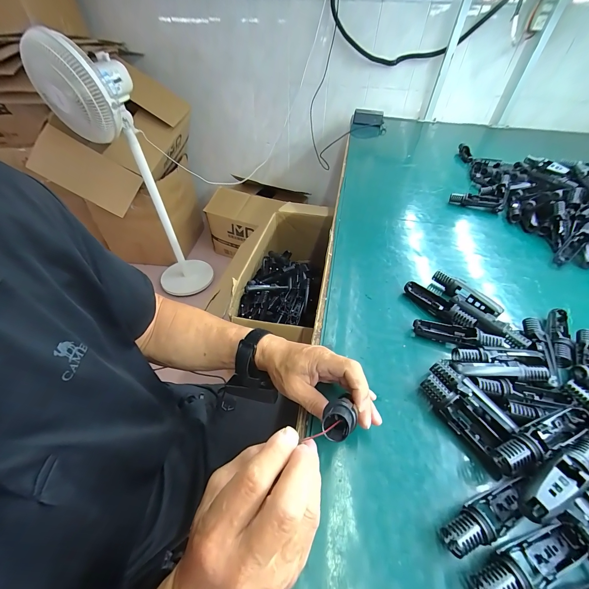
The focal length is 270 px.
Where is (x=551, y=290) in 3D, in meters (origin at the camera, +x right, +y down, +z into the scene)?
(0.492, -0.007, 0.522)

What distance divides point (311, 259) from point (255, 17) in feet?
4.515

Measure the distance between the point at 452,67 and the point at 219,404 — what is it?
1672mm

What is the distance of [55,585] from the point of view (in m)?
0.203

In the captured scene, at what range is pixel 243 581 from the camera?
156mm

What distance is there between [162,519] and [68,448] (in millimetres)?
209

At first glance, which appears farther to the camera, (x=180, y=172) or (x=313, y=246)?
(x=180, y=172)

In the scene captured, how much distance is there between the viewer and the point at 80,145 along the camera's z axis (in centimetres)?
119.5

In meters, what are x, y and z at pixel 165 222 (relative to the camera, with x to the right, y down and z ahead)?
(-0.654, -0.364, 1.380)

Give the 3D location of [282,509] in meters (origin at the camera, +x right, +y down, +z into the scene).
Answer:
(-0.007, 0.126, 0.160)

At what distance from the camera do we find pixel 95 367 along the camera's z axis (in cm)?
24.2

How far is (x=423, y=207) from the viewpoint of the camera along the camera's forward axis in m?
0.742

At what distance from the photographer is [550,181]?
72.0cm

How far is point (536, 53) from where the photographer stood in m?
1.140

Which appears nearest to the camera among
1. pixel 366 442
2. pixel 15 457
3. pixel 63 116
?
pixel 15 457

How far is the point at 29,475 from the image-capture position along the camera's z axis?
187 millimetres

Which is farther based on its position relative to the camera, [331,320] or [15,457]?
[331,320]

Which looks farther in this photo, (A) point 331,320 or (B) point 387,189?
(B) point 387,189

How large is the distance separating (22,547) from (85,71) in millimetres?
1112

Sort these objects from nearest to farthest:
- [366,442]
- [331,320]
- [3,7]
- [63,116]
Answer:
[366,442] → [331,320] → [63,116] → [3,7]

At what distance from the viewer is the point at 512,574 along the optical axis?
228 millimetres

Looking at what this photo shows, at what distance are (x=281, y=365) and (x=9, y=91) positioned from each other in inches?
63.05

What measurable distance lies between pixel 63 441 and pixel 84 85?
1.050 m
